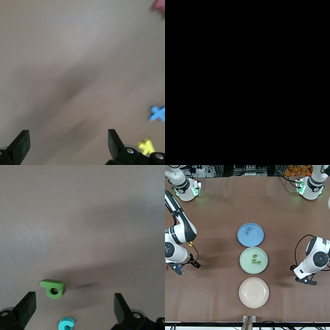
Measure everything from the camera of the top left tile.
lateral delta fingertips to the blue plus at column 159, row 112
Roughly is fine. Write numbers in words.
Fifteen centimetres right
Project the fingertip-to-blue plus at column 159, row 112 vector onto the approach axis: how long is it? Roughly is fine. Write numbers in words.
Seven centimetres
